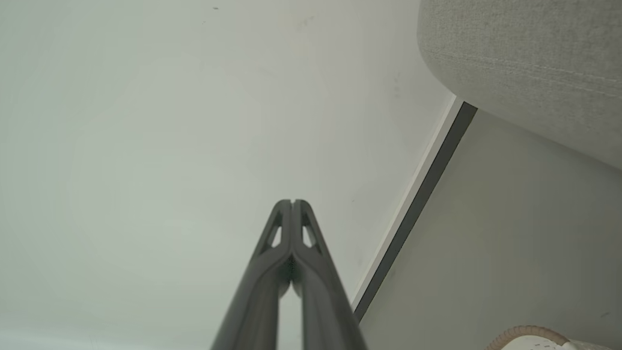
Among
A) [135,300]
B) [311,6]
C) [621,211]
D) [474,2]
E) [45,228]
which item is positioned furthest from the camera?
[135,300]

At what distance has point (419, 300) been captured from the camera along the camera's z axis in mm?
743

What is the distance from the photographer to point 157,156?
25.13 inches

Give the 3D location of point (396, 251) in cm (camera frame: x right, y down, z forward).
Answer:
(25.1, 22.5, 86.4)

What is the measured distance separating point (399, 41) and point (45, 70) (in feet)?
2.28

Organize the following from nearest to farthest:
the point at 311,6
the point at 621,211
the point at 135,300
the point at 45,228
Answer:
the point at 621,211
the point at 311,6
the point at 45,228
the point at 135,300

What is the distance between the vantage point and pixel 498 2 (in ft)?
0.76

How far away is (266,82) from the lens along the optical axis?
60.3 centimetres

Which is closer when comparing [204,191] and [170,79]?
[170,79]

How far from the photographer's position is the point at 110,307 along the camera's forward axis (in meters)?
0.82

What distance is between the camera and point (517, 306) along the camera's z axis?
50.2 centimetres

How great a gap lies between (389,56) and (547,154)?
0.34 meters

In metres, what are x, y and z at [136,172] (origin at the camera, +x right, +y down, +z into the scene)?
(-0.399, -0.005, 0.649)

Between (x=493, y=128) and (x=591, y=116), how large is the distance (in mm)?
503

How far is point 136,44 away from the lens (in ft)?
1.77

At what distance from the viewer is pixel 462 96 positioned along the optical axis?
0.37 m

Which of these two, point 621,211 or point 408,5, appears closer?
point 621,211

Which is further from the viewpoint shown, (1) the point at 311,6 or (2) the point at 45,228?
(2) the point at 45,228

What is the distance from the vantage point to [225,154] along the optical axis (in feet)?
2.16

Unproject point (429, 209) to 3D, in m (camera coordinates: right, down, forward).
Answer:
(0.311, 0.092, 0.786)

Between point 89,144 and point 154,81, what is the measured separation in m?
0.21

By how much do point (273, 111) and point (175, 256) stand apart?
0.48 meters

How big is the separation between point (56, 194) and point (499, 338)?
899 mm
